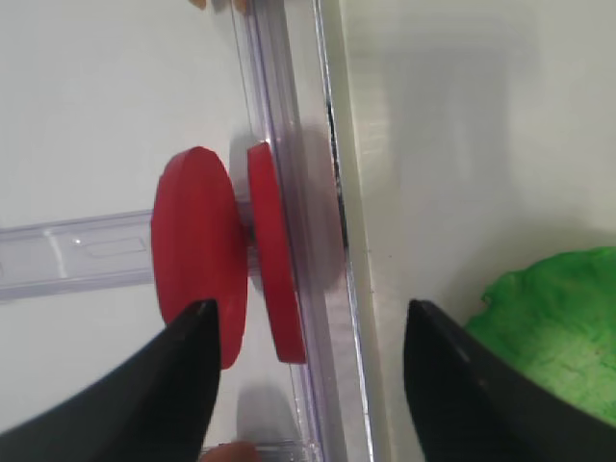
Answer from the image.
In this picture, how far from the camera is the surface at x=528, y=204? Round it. 21 centimetres
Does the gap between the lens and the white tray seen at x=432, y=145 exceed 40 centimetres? no
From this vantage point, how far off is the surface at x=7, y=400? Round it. 25 centimetres
